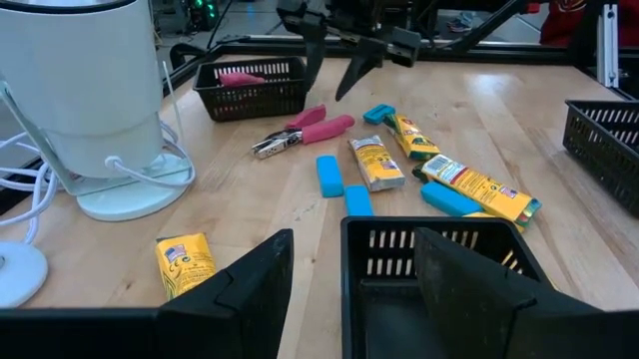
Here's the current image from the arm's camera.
(1) Looking down the gripper's axis, how far ahead of the tips is the yellow crayon pack at x=504, y=202? Tell me briefly.
Solution: Still 6.8 in.
(2) Looking down the gripper's axis, how far ahead of the tips is the black tray at x=389, y=330? Tell me briefly.
Solution: Still 2.8 in.
(3) What horizontal-and-vertical displacement aligns the gripper with the black tray at x=389, y=330? Tell me briefly.
Solution: Approximately 1.4 in to the right and 4.4 in down.
(4) Left/right offset of the yellow crayon pack at x=504, y=202 with respect to the end effector? Tell me briefly.
Solution: Should be 6.1 in to the right.
